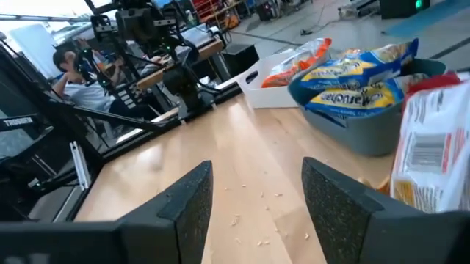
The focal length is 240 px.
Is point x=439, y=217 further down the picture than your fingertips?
Yes.
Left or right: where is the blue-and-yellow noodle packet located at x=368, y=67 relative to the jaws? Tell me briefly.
Right, as far as I can tell.
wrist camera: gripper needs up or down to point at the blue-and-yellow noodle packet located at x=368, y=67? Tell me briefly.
Up from the camera's view.
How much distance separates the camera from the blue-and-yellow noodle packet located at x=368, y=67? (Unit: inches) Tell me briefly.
Maybe 12.3 inches.
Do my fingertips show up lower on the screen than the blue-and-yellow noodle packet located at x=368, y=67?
Yes.
